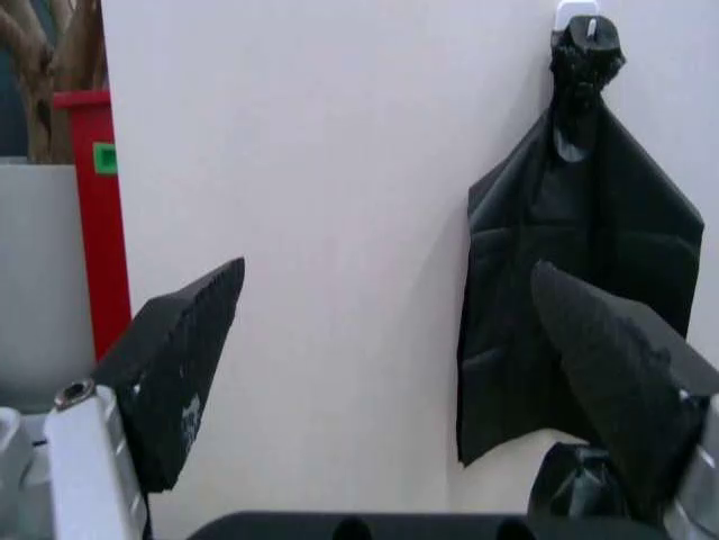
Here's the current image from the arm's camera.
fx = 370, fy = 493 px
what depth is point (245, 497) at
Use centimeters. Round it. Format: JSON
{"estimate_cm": 57}

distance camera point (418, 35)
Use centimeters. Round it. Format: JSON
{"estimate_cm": 46}

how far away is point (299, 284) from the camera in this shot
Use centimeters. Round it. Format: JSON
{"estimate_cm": 52}

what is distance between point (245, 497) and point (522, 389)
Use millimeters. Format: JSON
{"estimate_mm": 436}

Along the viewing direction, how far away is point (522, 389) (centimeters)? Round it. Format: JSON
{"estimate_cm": 50}

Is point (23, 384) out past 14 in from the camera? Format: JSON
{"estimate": true}

